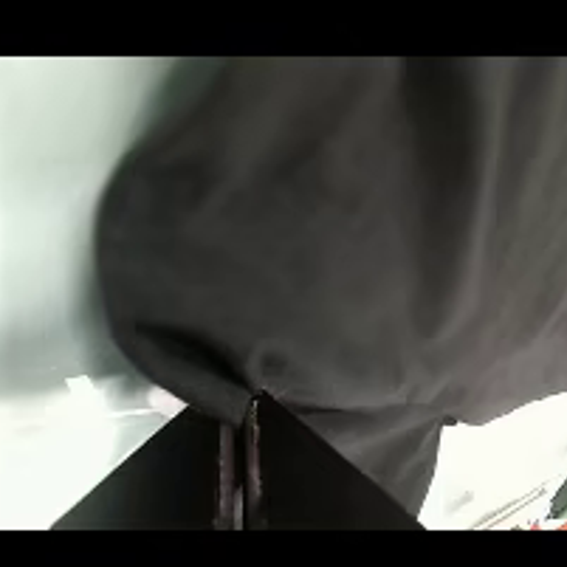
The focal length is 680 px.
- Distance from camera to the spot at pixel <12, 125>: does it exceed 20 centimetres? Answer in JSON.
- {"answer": false}
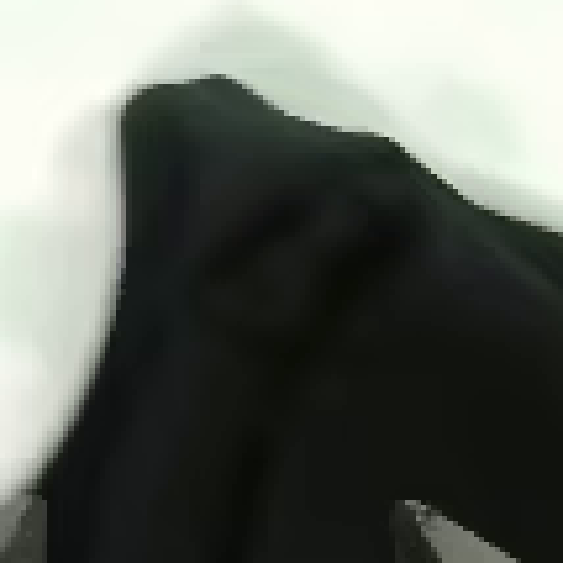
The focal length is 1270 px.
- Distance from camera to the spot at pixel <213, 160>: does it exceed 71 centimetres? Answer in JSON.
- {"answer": false}
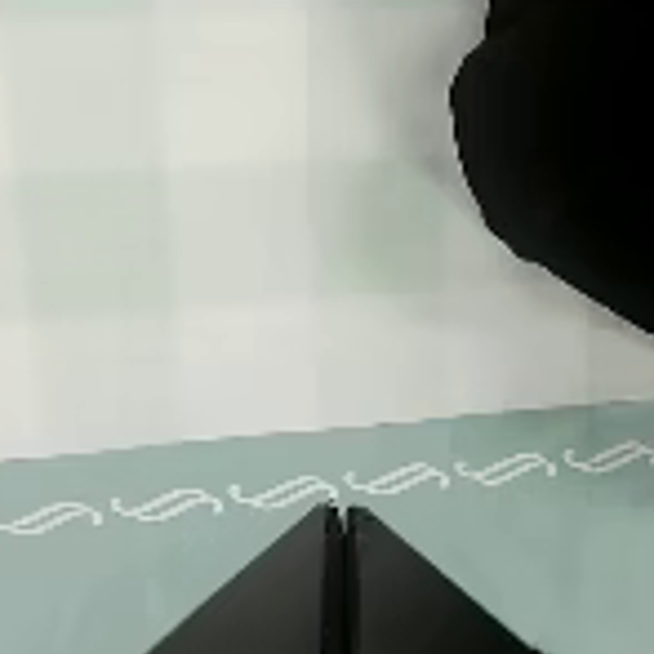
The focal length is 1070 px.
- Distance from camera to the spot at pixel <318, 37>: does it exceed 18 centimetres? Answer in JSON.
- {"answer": true}
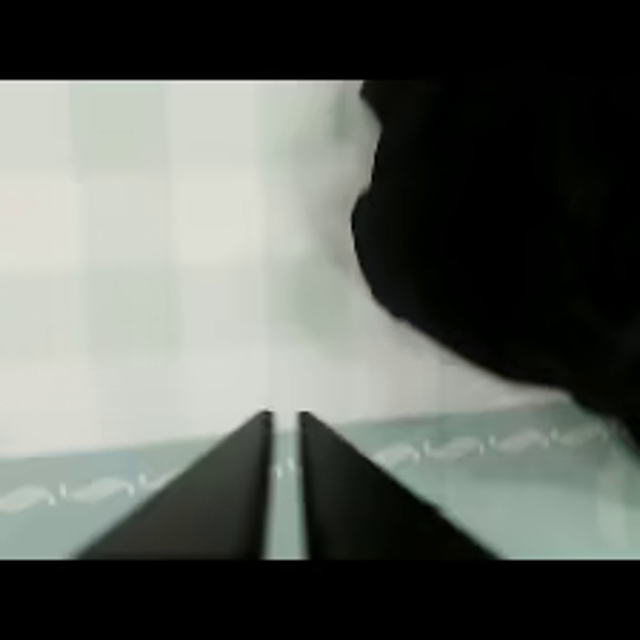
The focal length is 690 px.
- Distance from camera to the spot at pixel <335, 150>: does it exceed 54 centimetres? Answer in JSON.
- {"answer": false}
